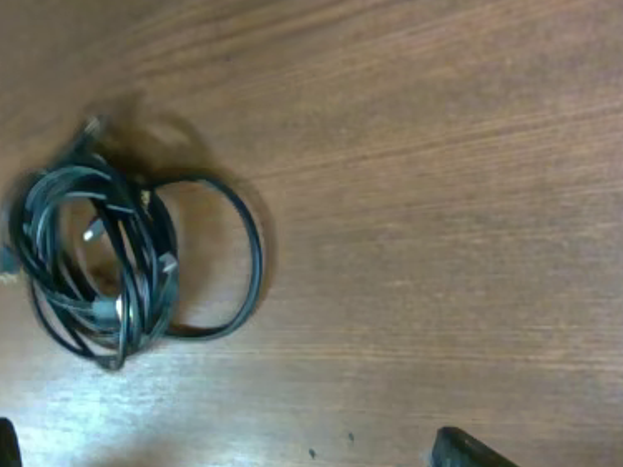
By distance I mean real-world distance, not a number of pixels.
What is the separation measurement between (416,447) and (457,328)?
0.07 meters

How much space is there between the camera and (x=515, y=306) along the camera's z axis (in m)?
0.26

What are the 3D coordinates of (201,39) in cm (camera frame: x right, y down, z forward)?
(-6.4, -11.2, 30.7)

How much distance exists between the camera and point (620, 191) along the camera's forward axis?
0.795ft

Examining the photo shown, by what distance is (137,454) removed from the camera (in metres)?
0.36

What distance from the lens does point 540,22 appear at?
24.6 cm

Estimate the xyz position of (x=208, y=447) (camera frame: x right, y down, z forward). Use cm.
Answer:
(-6.7, 13.9, 33.8)

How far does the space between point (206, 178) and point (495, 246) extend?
158 millimetres

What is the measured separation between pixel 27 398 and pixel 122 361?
5.31 inches

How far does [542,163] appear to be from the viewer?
0.25 metres

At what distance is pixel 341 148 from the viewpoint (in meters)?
0.28

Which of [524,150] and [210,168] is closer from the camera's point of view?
[524,150]

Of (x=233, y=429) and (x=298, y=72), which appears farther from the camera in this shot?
(x=233, y=429)

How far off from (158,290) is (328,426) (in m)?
0.13

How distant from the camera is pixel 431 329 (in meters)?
0.28

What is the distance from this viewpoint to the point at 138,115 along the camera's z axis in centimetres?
33.0

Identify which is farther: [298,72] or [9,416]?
[9,416]
